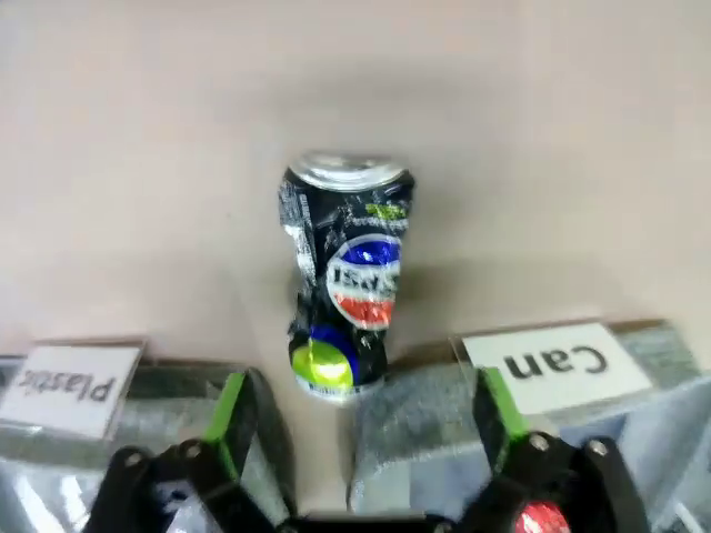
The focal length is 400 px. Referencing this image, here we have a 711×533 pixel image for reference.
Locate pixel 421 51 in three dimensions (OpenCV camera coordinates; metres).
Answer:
(0.038, -0.130, 0.206)

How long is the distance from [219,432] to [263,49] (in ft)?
0.664

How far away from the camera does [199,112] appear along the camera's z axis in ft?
0.695

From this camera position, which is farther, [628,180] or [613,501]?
[628,180]

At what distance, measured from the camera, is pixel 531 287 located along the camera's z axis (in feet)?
0.819

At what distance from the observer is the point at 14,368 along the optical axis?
250 millimetres

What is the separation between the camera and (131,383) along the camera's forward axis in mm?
236

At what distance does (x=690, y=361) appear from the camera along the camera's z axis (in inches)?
8.20

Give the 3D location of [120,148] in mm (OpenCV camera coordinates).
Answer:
(-150, -80, 215)

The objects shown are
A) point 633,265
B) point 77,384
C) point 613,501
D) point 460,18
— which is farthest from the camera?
point 633,265

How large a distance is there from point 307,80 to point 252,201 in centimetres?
7.8

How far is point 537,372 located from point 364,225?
0.135 metres

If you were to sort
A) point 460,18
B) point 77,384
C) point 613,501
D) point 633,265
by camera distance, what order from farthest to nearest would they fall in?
point 633,265 → point 77,384 → point 460,18 → point 613,501

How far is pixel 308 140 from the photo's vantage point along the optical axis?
8.65 inches

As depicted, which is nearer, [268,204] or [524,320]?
[268,204]

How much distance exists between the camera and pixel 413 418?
0.684ft

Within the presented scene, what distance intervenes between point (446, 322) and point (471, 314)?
0.058 feet

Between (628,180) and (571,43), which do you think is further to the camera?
(628,180)

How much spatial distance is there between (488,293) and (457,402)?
7.6 centimetres

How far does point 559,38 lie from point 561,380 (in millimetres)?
214

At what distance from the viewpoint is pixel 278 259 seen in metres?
0.239

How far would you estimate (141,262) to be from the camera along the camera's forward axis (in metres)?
0.237

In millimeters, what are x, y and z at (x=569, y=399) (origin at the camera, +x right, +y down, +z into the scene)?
(120, 70, 197)
